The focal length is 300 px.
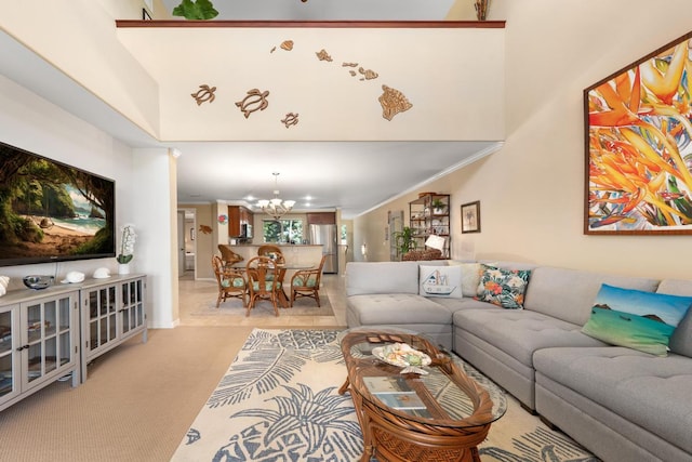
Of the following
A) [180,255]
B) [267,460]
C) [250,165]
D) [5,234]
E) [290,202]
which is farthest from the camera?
[180,255]

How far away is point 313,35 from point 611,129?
3089mm

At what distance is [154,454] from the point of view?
1.55 meters

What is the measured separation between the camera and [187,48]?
136 inches

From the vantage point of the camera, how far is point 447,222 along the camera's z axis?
5.25 meters

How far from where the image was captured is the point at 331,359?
108 inches

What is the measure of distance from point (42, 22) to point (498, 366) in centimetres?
381

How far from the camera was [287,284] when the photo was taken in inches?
290

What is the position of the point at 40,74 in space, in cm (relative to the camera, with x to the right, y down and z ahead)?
(-215, -111, 213)

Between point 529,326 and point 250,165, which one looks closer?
point 529,326

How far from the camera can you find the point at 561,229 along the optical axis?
2.83 metres

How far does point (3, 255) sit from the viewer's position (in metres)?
2.01

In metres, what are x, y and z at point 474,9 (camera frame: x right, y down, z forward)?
(1.87, -3.24, 4.41)

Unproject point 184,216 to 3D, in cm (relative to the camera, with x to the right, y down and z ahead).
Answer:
(-472, -41, 882)

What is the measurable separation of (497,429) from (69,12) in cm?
397

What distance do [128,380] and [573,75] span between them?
453 cm

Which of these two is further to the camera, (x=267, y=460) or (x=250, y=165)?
(x=250, y=165)

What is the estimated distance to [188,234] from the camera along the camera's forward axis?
1077 centimetres

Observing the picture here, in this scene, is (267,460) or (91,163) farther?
(91,163)

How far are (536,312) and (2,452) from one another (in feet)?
11.9

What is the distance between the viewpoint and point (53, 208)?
7.91ft

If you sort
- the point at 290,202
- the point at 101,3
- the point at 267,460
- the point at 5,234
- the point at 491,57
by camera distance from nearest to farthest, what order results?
the point at 267,460
the point at 5,234
the point at 101,3
the point at 491,57
the point at 290,202

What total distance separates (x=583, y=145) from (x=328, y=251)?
27.8 feet
